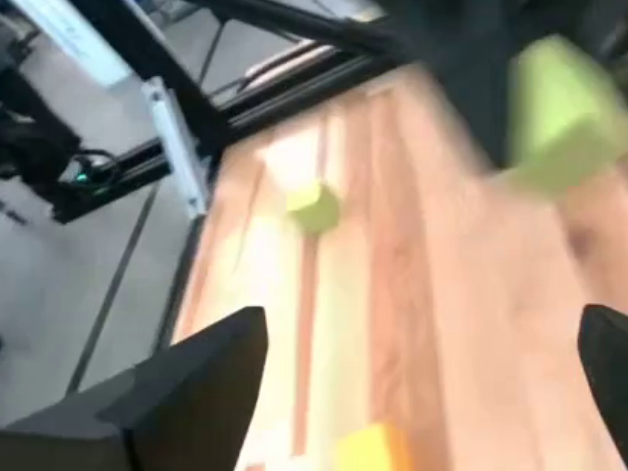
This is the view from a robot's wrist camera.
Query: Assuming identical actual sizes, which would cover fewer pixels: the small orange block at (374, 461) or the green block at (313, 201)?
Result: The green block.
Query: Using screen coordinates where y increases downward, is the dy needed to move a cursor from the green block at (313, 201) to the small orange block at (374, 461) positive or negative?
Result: Positive.
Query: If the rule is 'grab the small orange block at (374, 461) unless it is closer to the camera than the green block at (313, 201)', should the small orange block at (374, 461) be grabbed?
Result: No.
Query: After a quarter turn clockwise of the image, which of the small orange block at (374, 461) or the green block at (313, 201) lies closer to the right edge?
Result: The green block.
